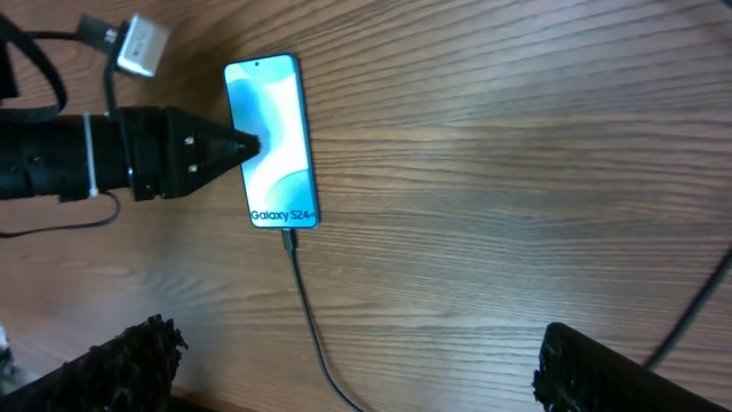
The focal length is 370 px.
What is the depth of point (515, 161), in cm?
27.2
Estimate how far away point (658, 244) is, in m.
0.250
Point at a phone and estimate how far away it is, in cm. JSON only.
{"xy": [263, 80], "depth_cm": 32.9}
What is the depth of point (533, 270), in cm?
28.8
